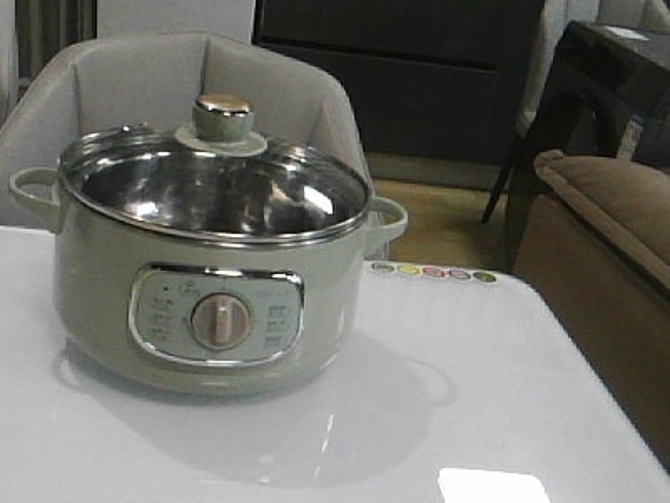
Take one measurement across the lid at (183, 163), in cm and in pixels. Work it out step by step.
True span: about 22.9 cm
Endpoints: (74, 143), (368, 198)
Span in the image = sqrt((368 - 74)^2 + (198 - 143)^2) = 299 px
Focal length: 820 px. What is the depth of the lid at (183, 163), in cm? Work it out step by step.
Distance from the camera = focal length * true span / span in the image = 820 * 22.9 / 299 = 62.8 cm
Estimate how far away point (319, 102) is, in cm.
95.9
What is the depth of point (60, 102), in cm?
92.0
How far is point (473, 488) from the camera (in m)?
0.576
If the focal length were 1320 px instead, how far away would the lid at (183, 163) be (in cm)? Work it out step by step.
Distance from the camera = focal length * true span / span in the image = 1320 * 22.9 / 299 = 101.1 cm
